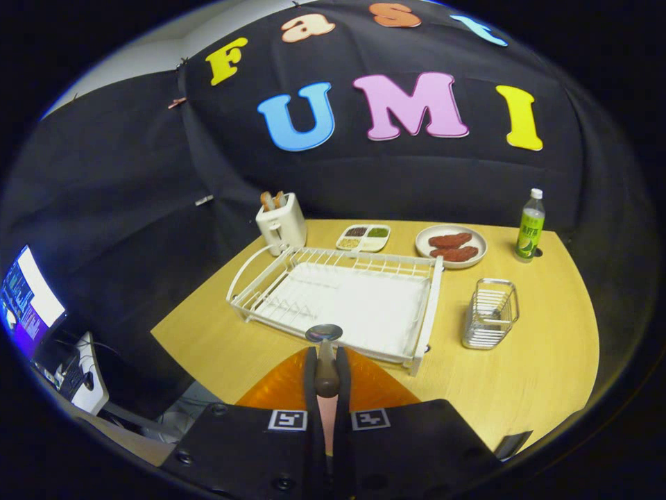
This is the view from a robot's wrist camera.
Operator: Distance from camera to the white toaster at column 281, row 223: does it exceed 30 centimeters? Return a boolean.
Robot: True
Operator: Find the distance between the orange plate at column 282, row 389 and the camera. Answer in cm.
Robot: ~8.3 centimeters
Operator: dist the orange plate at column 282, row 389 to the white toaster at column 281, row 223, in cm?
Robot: ~60.4 centimeters
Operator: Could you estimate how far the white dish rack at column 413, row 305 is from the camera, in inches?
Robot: ~16.5 inches
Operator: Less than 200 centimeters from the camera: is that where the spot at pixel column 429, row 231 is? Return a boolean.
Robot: True
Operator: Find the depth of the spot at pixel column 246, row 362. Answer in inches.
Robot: ~14.9 inches
